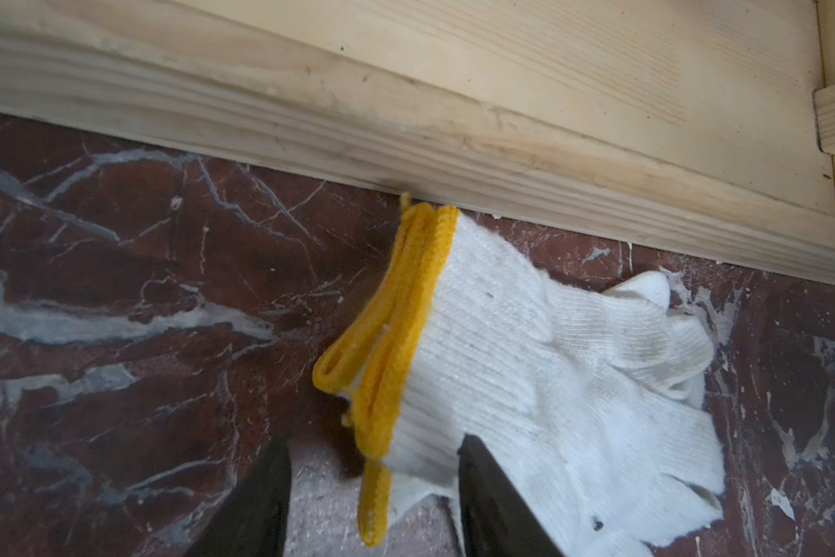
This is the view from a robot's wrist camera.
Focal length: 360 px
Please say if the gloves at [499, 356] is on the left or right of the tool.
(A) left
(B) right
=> (B) right
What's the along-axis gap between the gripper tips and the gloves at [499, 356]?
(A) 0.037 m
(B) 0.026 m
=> (B) 0.026 m
